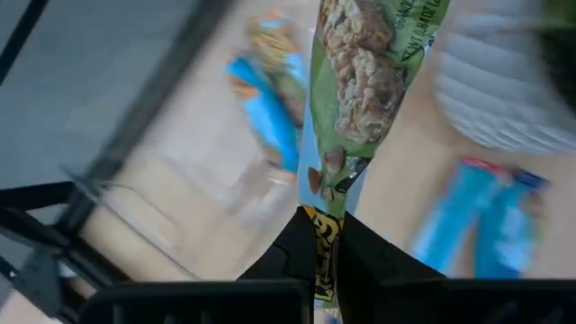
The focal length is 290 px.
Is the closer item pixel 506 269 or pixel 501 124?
pixel 501 124

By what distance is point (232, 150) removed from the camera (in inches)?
11.54

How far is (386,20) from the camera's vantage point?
0.062 m

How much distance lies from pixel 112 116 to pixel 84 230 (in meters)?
0.132

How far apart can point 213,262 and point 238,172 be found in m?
0.099

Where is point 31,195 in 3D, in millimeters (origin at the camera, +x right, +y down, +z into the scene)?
(-273, 33, 304)

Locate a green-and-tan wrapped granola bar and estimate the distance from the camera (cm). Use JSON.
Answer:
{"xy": [369, 81], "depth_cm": 6.5}

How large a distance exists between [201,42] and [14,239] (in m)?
0.274

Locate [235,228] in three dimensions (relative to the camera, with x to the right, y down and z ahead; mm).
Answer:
(-56, 65, 298)

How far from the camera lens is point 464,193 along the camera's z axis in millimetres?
249

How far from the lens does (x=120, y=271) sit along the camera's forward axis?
0.315 metres

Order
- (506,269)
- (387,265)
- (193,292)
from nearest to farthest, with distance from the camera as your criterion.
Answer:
(193,292), (387,265), (506,269)

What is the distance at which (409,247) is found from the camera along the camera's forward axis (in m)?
0.277

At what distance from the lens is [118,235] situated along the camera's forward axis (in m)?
0.314

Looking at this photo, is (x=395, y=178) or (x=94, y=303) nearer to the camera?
(x=94, y=303)

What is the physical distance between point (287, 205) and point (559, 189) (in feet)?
0.810

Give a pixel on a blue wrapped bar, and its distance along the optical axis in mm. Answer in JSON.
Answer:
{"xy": [268, 126], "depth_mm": 261}

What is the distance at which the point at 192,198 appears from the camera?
0.302 metres

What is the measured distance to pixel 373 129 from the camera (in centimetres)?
6.7
